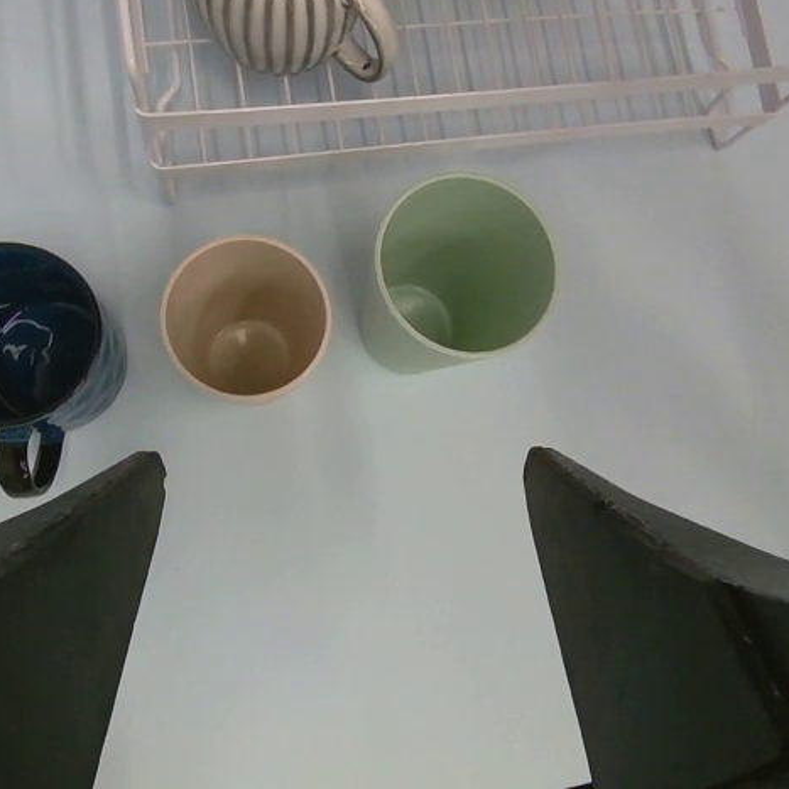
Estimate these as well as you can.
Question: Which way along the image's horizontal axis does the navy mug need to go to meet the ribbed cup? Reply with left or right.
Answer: right

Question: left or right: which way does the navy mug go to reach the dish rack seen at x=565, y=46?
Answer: right

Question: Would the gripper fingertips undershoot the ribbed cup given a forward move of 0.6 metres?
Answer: nope

